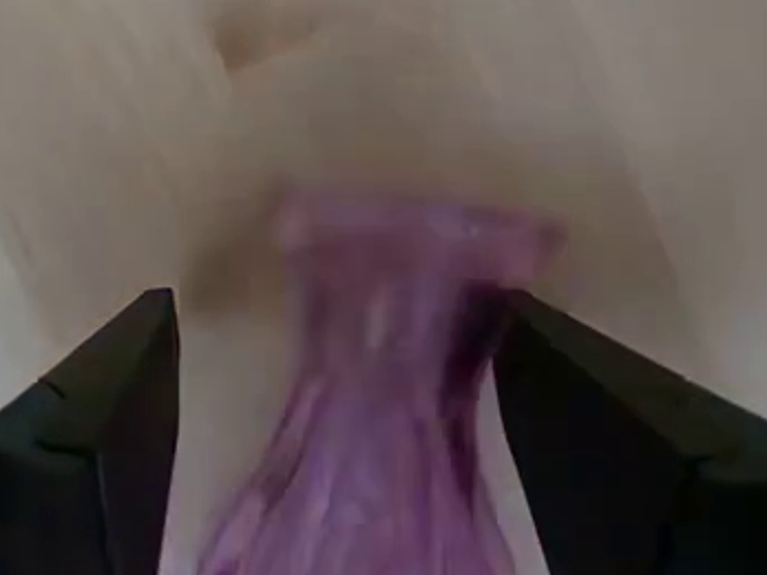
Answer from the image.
- fingertip distance (the streaked purple-pink vase seen at [363, 414]): 18 millimeters
